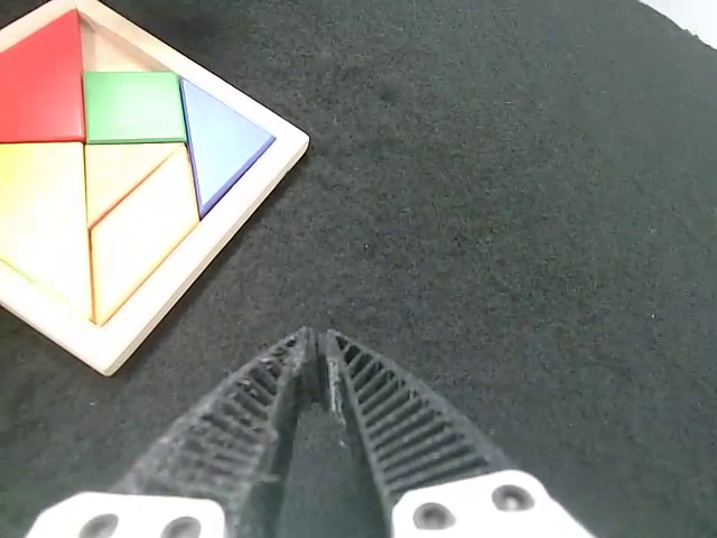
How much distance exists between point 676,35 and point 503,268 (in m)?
0.238

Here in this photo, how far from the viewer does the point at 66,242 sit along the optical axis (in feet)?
0.564

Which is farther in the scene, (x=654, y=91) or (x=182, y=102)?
(x=654, y=91)

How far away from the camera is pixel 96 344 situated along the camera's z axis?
0.161 meters

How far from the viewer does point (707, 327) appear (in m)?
0.234

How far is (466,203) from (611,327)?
0.267 ft

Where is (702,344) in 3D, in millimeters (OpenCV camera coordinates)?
(158, 38, 229)

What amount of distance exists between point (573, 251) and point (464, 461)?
16.8cm

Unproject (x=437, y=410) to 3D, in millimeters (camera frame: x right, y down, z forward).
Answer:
(17, 30, 102)

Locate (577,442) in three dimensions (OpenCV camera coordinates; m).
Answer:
(0.085, 0.069, 0.194)

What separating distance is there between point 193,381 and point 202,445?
0.077 m

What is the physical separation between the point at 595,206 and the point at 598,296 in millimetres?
48

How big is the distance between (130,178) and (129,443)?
9.3 cm

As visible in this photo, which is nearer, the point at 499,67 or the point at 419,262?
the point at 419,262

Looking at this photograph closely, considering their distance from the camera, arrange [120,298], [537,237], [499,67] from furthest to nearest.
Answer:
[499,67] > [537,237] > [120,298]

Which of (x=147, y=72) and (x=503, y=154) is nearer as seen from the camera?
(x=147, y=72)

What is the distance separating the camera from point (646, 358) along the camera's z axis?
0.714 feet

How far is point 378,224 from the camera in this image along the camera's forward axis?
0.693 ft

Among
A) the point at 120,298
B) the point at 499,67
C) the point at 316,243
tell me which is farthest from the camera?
the point at 499,67

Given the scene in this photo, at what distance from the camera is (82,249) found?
0.172 metres

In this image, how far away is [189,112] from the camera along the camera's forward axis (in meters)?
0.207

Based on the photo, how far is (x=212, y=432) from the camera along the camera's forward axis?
0.097 meters

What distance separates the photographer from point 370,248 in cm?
20.5
